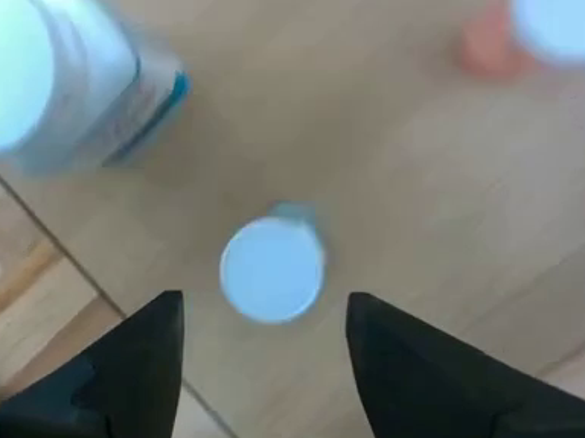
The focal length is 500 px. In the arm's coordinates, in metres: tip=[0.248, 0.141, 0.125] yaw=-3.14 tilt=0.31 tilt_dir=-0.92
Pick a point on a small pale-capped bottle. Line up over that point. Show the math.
Small pale-capped bottle: at (273, 266)
Where the gripper would land: (276, 290)
Offset right in the image ≈ -0.001 m
Offset up in the image ≈ 0.007 m
Image right, in the arm's axes = (cos(yaw), sin(yaw)) = (cos(-3.14), sin(-3.14)) = (-1.000, -0.002)
Image up, in the arm's axes = (-sin(yaw), cos(yaw)) = (0.002, -1.000)
Move = offset right * image right + offset up * image up = -0.001 * (-1.000, -0.002) + 0.007 * (0.002, -1.000) = (0.001, -0.007) m
New position = tip + move = (0.248, 0.141) + (0.001, -0.007) = (0.249, 0.134) m
Length of the move = sqrt(0.001^2 + (-0.007)^2) = 0.007 m
Already lined up (within 0.02 m)? 0.007 < 0.02, so yes
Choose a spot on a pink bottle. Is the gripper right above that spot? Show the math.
Pink bottle: at (562, 17)
Where the gripper would land: (276, 290)
Offset right in the image ≈ 0.063 m
Offset up in the image ≈ 0.065 m
Image right, in the arm's axes = (cos(yaw), sin(yaw)) = (cos(-3.14), sin(-3.14)) = (-1.000, -0.002)
Image up, in the arm's axes = (-sin(yaw), cos(yaw)) = (0.002, -1.000)
Move = offset right * image right + offset up * image up = 0.063 * (-1.000, -0.002) + 0.065 * (0.002, -1.000) = (-0.063, -0.065) m
New position = tip + move = (0.248, 0.141) + (-0.063, -0.065) = (0.185, 0.076) m
Length of the move = sqrt((-0.063)^2 + (-0.065)^2) = 0.091 m
Lined up (within 0.02 m)? 0.091 >= 0.02, so no
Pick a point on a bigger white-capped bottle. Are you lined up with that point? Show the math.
Bigger white-capped bottle: at (28, 72)
Where the gripper would land: (276, 290)
Offset right in the image ≈ -0.053 m
Offset up in the image ≈ 0.054 m
Image right, in the arm's axes = (cos(yaw), sin(yaw)) = (cos(-3.14), sin(-3.14)) = (-1.000, -0.002)
Image up, in the arm's axes = (-sin(yaw), cos(yaw)) = (0.002, -1.000)
Move = offset right * image right + offset up * image up = -0.053 * (-1.000, -0.002) + 0.054 * (0.002, -1.000) = (0.053, -0.054) m
New position = tip + move = (0.248, 0.141) + (0.053, -0.054) = (0.301, 0.087) m
Length of the move = sqrt(0.053^2 + (-0.054)^2) = 0.076 m
Lined up (within 0.02 m)? 0.076 >= 0.02, so no
